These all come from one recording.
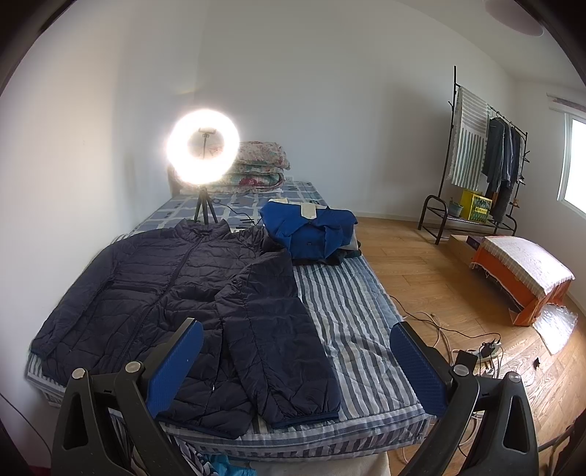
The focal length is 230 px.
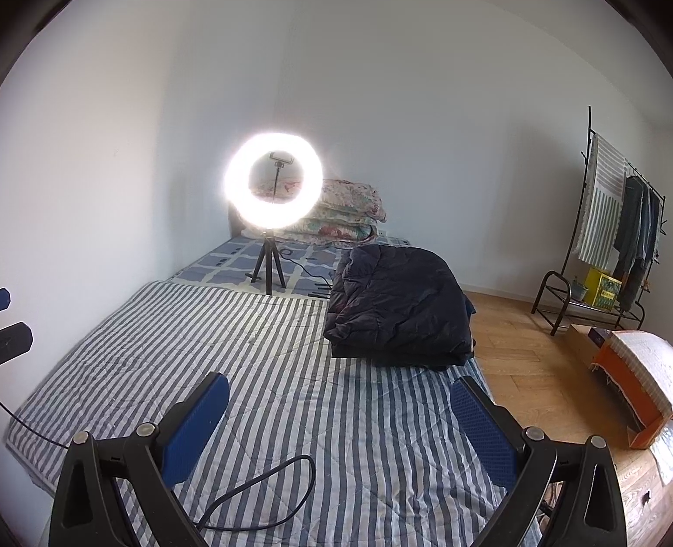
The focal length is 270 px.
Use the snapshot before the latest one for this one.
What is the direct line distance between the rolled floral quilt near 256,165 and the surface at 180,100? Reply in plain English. The estimated distance from the surface at 180,100 to the rolled floral quilt near 256,165 is 0.79 m.
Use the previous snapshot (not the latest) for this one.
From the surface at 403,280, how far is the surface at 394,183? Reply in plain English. Measured point to point, the surface at 403,280 and the surface at 394,183 are 1.19 m apart.
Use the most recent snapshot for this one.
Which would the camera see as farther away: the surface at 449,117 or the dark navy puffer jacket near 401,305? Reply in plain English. As for the surface at 449,117 and the dark navy puffer jacket near 401,305, the farther away is the surface at 449,117.
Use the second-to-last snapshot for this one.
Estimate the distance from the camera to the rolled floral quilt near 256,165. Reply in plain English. The distance from the camera to the rolled floral quilt near 256,165 is 1.35 m.
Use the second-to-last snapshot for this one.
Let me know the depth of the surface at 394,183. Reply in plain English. The surface at 394,183 lies at roughly 1.98 m from the camera.
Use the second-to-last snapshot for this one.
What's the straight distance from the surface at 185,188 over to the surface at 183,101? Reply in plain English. Straight-line distance, the surface at 185,188 to the surface at 183,101: 0.69 m.
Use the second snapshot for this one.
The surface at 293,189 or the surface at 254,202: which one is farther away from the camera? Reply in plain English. In terms of distance to the camera, between the surface at 293,189 and the surface at 254,202 the larger belongs to the surface at 293,189.
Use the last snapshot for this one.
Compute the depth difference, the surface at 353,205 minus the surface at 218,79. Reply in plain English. The depth of the surface at 353,205 minus the depth of the surface at 218,79 comes out to 0.42 m.
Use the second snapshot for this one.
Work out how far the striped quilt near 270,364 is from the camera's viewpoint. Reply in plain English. The camera depth at the striped quilt near 270,364 is 0.50 m.
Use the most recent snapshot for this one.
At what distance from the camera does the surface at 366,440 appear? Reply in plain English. Relative to the camera, the surface at 366,440 sits at a depth of 0.36 m.
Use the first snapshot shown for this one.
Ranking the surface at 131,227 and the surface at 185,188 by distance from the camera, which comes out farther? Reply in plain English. When the surface at 131,227 and the surface at 185,188 are compared by camera distance, the farther is the surface at 185,188.
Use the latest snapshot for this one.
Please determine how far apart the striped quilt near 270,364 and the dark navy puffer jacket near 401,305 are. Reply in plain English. The segment joining the striped quilt near 270,364 and the dark navy puffer jacket near 401,305 has a length of 0.28 m.
